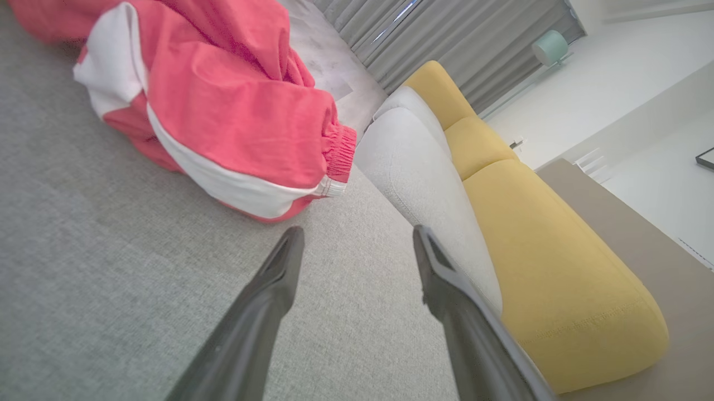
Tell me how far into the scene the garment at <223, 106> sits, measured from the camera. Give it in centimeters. 14.9 cm
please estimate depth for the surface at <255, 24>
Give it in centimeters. 18.2 cm
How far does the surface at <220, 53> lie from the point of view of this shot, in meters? 0.169 m
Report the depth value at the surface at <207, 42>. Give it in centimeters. 17.4 cm
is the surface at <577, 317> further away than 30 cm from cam yep
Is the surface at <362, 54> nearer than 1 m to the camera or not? nope
